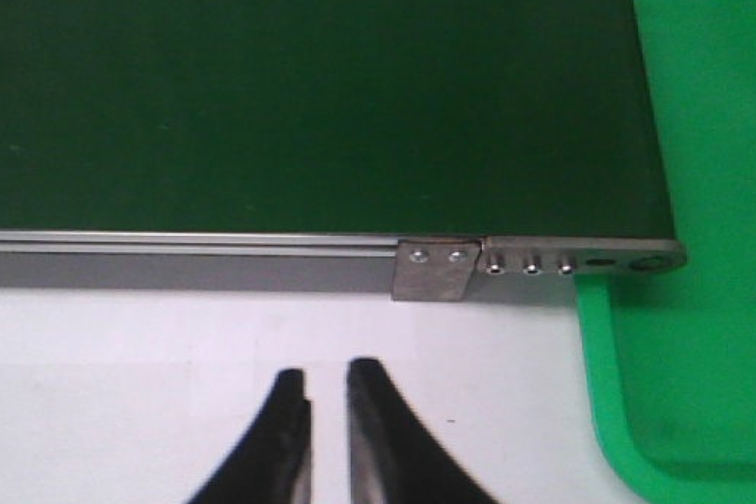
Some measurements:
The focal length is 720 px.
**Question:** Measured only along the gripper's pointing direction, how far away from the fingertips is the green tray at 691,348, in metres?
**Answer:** Roughly 0.197 metres.

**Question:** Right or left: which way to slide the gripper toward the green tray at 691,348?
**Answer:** Looks like right.

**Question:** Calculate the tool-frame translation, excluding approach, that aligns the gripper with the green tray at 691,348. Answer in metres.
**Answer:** It's 0.164 metres right and 0.101 metres down.

